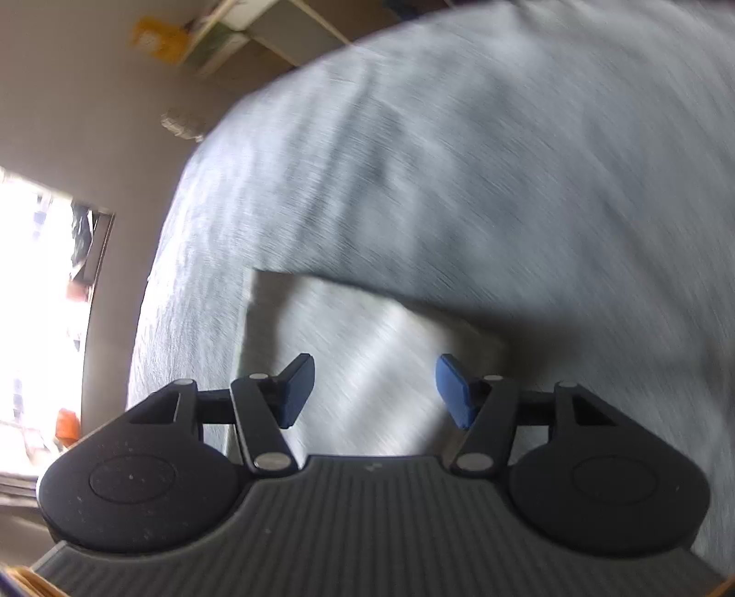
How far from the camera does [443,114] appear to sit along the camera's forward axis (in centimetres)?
23.6

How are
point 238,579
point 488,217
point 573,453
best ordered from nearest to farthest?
point 238,579 → point 573,453 → point 488,217

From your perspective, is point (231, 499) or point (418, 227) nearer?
point (231, 499)

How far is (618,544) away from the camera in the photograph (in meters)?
0.03

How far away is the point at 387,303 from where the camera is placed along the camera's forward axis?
225mm

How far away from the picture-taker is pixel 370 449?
0.21 meters

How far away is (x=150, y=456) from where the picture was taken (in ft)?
0.17

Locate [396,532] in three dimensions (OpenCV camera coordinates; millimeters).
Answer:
(3, 36, 44)

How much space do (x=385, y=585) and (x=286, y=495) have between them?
24mm

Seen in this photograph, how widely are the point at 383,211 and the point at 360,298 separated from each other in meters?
0.07

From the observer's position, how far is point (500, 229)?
0.620ft

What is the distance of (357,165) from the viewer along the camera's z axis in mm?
283

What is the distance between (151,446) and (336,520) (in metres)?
0.04

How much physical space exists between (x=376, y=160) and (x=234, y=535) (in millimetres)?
275

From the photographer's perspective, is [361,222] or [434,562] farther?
[361,222]

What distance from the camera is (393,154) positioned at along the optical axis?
0.849ft

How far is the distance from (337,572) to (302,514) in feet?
0.04

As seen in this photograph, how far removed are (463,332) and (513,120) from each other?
0.15 metres

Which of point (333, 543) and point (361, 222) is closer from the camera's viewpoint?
point (333, 543)

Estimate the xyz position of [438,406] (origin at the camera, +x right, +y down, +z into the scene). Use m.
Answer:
(0.035, 0.061, 0.181)

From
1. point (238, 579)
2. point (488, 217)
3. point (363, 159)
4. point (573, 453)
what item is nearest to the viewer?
point (238, 579)

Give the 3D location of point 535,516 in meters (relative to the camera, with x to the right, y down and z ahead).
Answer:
(0.026, 0.036, 0.043)

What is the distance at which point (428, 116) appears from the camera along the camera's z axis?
0.804 feet
